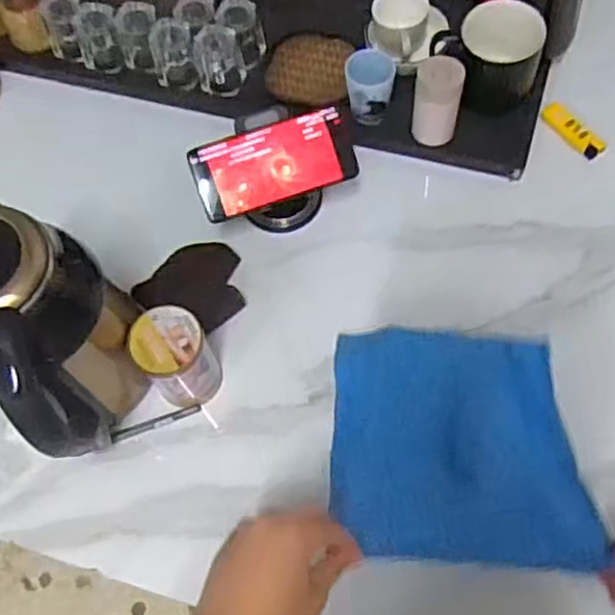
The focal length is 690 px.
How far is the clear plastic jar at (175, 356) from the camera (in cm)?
67.1
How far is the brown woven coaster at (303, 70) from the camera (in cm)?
83.4
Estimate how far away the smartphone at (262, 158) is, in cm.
71.0
